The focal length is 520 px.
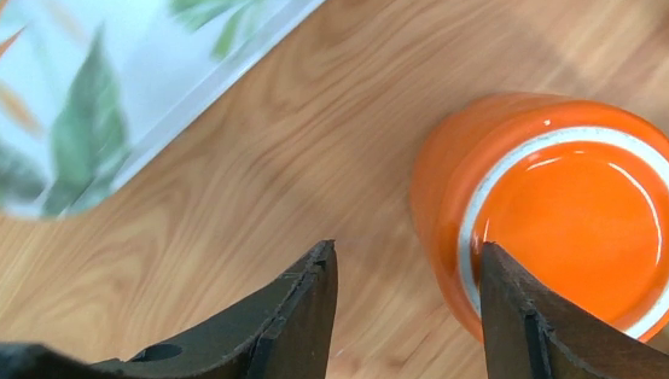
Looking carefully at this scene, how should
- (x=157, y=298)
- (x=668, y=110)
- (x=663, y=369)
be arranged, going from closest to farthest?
(x=663, y=369)
(x=668, y=110)
(x=157, y=298)

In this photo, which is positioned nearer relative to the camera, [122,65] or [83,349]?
[122,65]

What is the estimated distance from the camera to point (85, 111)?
23.1cm

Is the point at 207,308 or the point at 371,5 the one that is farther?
the point at 207,308

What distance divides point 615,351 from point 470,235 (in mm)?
73

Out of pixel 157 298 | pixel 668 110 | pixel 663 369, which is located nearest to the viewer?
pixel 663 369

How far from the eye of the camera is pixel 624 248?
14.0cm

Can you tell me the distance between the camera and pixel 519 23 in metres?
0.211

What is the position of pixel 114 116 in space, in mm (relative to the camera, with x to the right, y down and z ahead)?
(-90, -30, 230)

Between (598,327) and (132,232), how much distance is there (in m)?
0.208

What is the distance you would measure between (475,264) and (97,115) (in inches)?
6.69

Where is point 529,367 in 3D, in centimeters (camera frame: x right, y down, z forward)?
(3.2, 2.9, 8.2)

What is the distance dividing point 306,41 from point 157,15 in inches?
2.32

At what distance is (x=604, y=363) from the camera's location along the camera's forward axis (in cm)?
6.5

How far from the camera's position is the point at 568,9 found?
20.8 cm

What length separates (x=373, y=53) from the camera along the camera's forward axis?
21.9 centimetres

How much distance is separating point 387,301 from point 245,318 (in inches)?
6.05

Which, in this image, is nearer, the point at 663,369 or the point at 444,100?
the point at 663,369

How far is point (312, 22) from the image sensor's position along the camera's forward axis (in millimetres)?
219

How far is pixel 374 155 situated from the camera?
227 mm

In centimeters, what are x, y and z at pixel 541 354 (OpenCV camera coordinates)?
(3.2, 2.6, 7.7)

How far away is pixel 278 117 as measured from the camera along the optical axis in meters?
0.228

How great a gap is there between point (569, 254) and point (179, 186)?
16.5 centimetres
